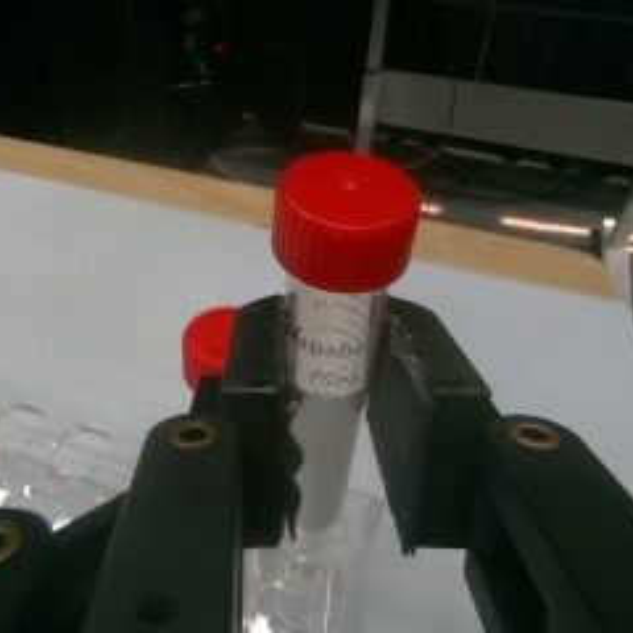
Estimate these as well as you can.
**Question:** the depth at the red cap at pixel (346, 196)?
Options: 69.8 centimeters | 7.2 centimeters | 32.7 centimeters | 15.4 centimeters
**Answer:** 7.2 centimeters

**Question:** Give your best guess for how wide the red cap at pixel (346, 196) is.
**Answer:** 1.8 centimeters

